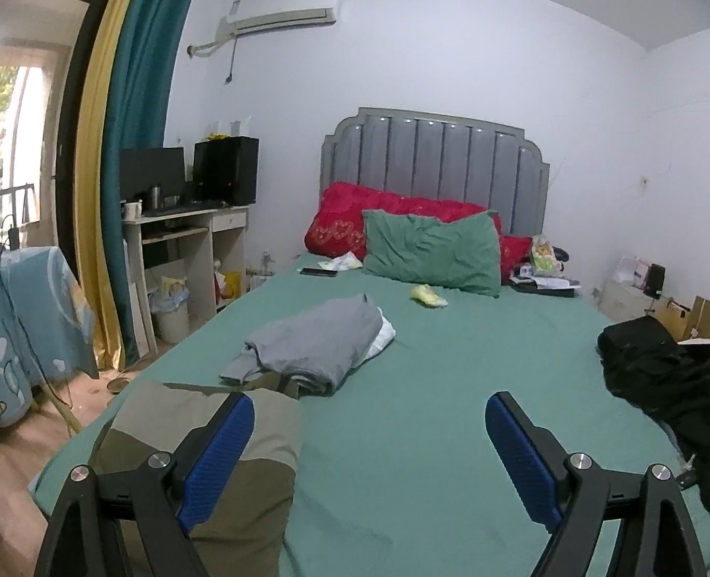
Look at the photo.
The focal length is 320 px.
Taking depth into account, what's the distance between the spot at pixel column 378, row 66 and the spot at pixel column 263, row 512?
2.18 m
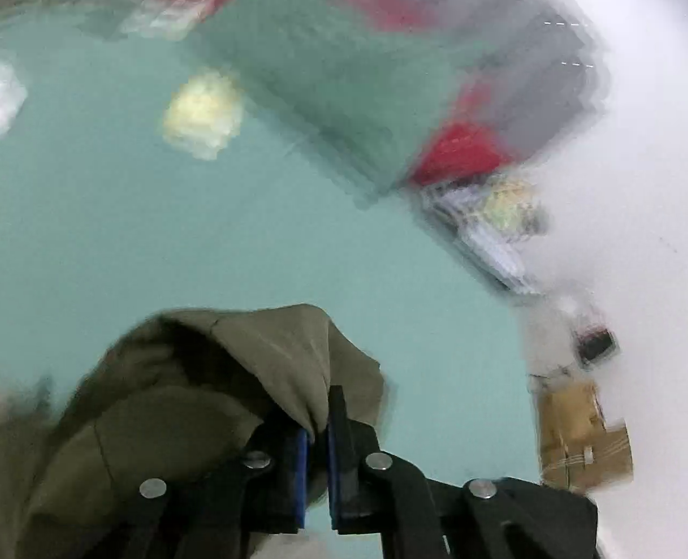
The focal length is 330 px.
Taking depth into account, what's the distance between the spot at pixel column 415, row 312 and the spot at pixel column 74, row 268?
0.45 m
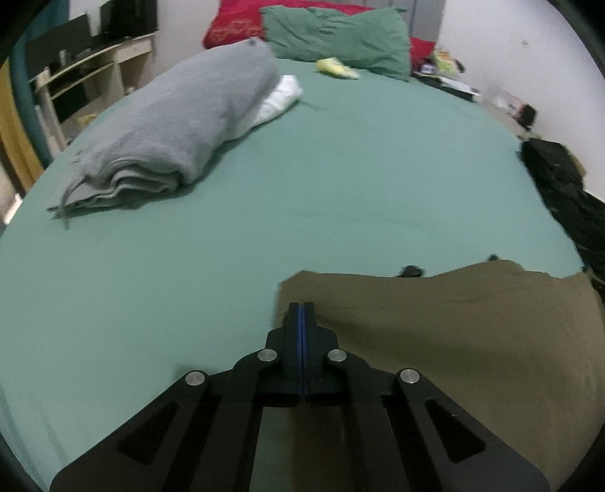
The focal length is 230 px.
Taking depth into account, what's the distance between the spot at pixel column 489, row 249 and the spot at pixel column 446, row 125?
0.38 m
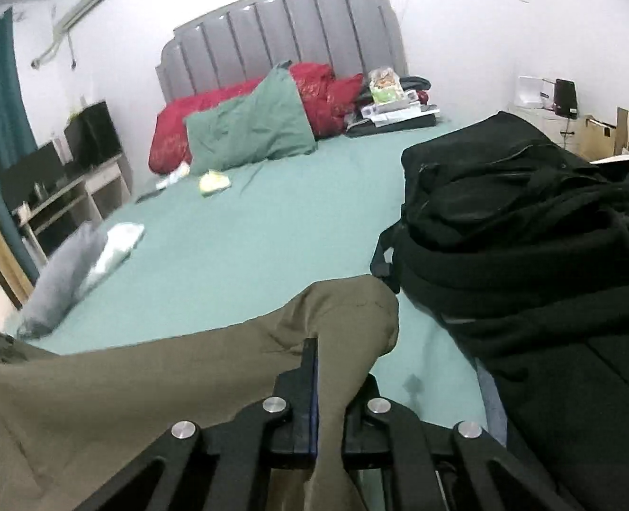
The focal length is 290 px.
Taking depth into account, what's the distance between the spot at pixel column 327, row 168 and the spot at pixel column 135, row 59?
1.74 m
